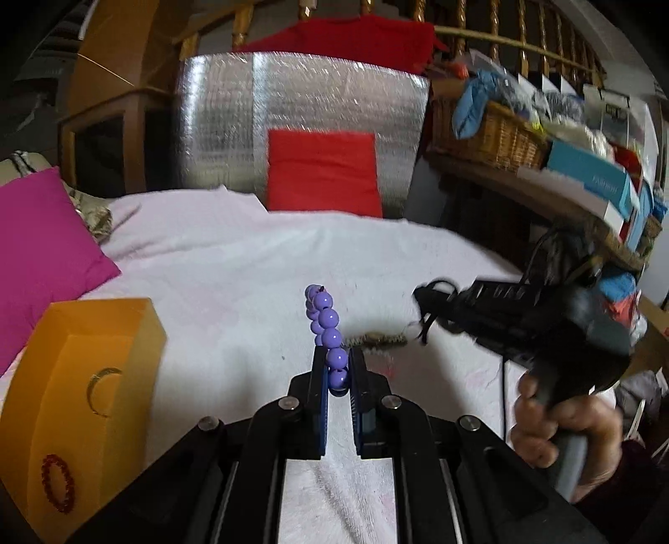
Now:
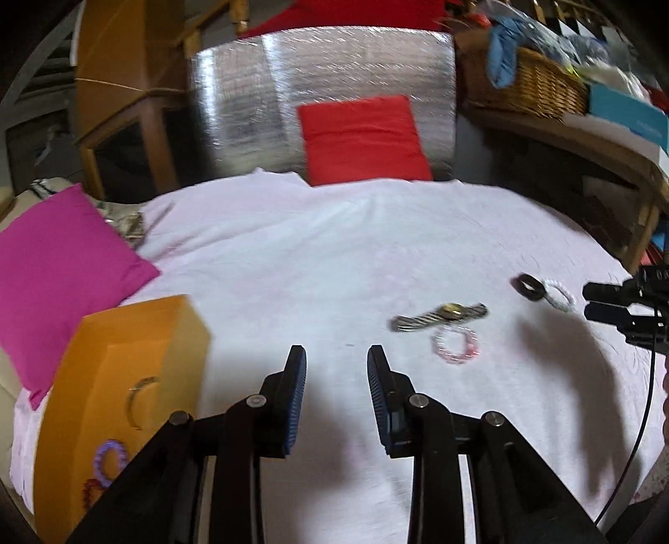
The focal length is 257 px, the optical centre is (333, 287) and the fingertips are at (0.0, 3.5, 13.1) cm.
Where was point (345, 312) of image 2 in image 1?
[283, 330]
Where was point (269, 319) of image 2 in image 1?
[217, 329]
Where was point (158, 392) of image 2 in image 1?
[119, 383]
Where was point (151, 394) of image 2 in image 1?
[112, 384]
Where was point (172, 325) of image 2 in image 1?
[135, 324]
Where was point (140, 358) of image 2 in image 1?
[101, 350]
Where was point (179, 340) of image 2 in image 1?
[140, 338]
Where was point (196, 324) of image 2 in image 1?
[156, 326]
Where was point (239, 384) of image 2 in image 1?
[188, 384]
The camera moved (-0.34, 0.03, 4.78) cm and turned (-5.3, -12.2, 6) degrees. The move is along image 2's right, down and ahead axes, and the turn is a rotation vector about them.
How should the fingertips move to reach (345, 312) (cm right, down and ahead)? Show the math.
Same point in image 1: (283, 330)
Lens distortion: small
Without the rotation = (283, 330) rotated by (5.3, 12.2, -6) degrees = (342, 307)
Shift in y = 307 - 312 = -5 px, too small to triangulate
Depth ≈ 28.0 cm
Right of the camera = (x - centre x) · depth / focal length = (345 - 333) · 28.0 / 257 = 1.3 cm
Down from the camera = (y - centre y) · depth / focal length = (312 - 287) · 28.0 / 257 = 2.7 cm
Offset = (right, down, depth) - fingertips = (1.3, 2.7, 28.0) - (0.0, 3.5, 13.1) = (1.3, -0.8, 14.9) cm
Between the fingers? no
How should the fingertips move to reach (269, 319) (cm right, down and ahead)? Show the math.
Same point in image 1: (217, 329)
Lens distortion: too large to triangulate
Depth ≈ 28.4 cm
Right of the camera ≈ -7.3 cm
Down from the camera ≈ 3.6 cm
Offset = (right, down, depth) - fingertips = (-7.3, 3.6, 28.4) - (0.0, 3.5, 13.1) = (-7.3, 0.1, 15.3) cm
Between the fingers? no
